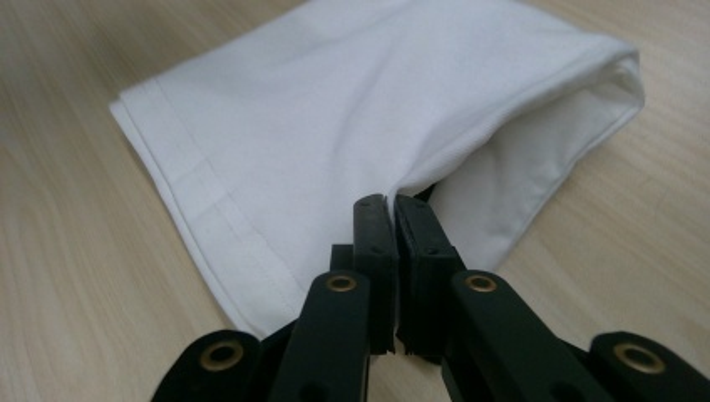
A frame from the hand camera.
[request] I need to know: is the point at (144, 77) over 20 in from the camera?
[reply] no
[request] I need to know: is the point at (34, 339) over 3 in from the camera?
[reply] yes
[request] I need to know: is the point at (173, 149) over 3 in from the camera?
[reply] yes
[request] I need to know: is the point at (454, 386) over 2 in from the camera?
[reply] yes
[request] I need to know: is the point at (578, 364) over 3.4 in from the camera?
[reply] no
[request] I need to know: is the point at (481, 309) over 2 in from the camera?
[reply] yes
